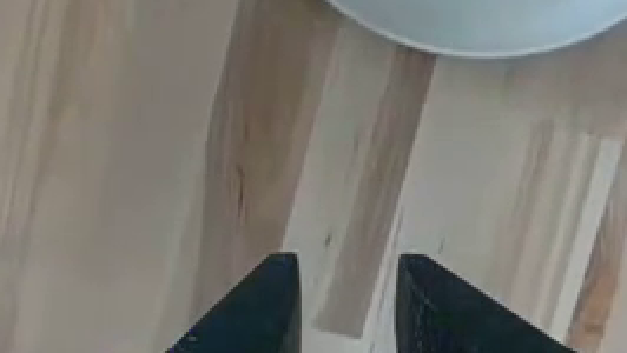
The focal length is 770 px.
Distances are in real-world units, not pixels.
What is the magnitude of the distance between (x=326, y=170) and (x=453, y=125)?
0.059 metres

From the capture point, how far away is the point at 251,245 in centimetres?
33.9

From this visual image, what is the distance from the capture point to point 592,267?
0.342 meters

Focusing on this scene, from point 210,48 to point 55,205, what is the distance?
9.9 cm

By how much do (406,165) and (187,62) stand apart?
0.347 feet

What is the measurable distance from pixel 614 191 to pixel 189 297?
0.193 meters

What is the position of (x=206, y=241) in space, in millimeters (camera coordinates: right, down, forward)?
(-48, 28, 339)

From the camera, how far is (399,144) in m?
0.335

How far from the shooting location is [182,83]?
331 millimetres

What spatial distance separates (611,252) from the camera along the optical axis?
0.342 m

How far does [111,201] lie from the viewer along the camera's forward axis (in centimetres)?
33.6

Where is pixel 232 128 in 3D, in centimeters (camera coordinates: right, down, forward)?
(-3.6, -2.1, 33.3)

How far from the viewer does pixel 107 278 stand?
340 mm

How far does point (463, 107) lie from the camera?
0.333 metres

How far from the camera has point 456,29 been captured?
30.9cm

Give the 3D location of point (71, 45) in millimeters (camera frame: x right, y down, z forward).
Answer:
(-106, -57, 328)

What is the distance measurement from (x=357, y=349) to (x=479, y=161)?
0.100 meters

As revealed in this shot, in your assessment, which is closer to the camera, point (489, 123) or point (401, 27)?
point (401, 27)

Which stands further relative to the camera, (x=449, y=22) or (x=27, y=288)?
(x=27, y=288)

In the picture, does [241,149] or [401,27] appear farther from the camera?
[241,149]

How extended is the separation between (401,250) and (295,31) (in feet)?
0.350
